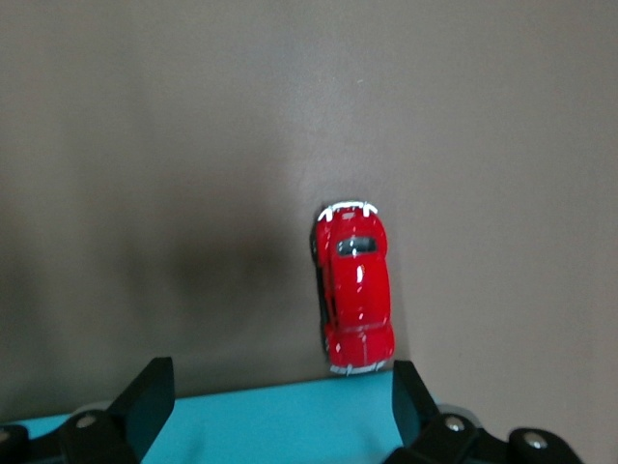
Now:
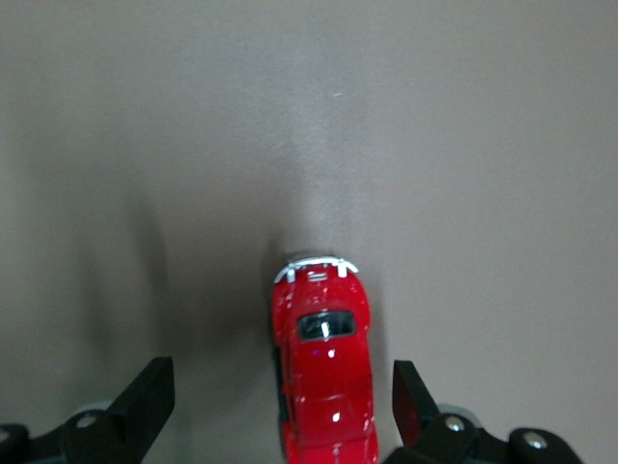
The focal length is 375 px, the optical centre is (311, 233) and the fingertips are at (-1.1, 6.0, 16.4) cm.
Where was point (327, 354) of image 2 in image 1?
[356, 269]
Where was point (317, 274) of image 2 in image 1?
[348, 213]
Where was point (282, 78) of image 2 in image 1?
[319, 71]
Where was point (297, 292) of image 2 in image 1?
[334, 226]
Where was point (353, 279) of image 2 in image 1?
[374, 218]
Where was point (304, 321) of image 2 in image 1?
[340, 247]
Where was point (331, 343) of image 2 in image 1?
[359, 262]
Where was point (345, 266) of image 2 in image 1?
[368, 208]
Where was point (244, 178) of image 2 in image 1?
[292, 146]
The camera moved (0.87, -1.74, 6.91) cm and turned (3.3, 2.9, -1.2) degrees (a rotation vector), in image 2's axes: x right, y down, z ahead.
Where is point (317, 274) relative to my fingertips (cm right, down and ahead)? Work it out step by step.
Same point in image 1: (348, 213)
Lens distortion: small
Corrected for the turn = (348, 213) rotated by (-3.3, -2.9, 1.2) degrees = (329, 235)
Shift in y = 235 - 274 = -39 px
Pixels from centre = 235 - 233 = 2 px
Depth = (focal length × move down - pixels from centre × move ahead) / shift = (375 × (-1.74) - 2 × 6.91) / (-39) = (-652.5 - 13.82) / (-39) = -666.32 / (-39) = 17.1 cm
Right of the camera = (x - centre x) × depth / focal length = (317 - 311) × 17.1 / 375 = 0.3 cm
Down from the camera = (y - centre y) × depth / focal length = (274 - 233) × 17.1 / 375 = 1.9 cm
Offset = (right, down, depth) - fingertips = (0.3, 1.9, 17.1) - (-1.1, 6.0, 16.4) = (1.4, -4.1, 0.7) cm
Is that point where the fingertips would close? no
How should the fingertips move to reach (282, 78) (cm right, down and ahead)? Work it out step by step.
Same point in image 1: (319, 71)
Lens distortion: small
Corrected for the turn = (319, 71) rotated by (-3.3, -2.9, 1.2) degrees = (303, 96)
Shift in x = 303 - 282 = 21 px
Pixels from centre = 303 - 311 = -8 px
Depth = (focal length × move right - pixels from centre × move ahead) / shift = (375 × 0.87 - (-8) × 6.91) / 21 = (326.25 - (-55.28)) / 21 = 381.53 / 21 = 18.2 cm
Right of the camera = (x - centre x) × depth / focal length = (282 - 311) × 18.2 / 375 = -1.4 cm
Down from the camera = (y - centre y) × depth / focal length = (78 - 233) × 18.2 / 375 = -7.5 cm
Offset = (right, down, depth) - fingertips = (-1.4, -7.5, 18.2) - (-1.1, 6.0, 16.4) = (-0.3, -13.5, 1.8) cm
Is that point where the fingertips would close? no
